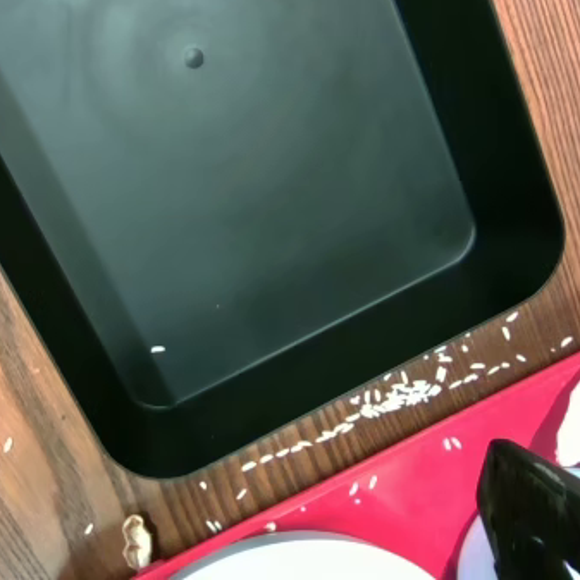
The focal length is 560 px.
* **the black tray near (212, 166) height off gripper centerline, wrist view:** 1.2 centimeters up
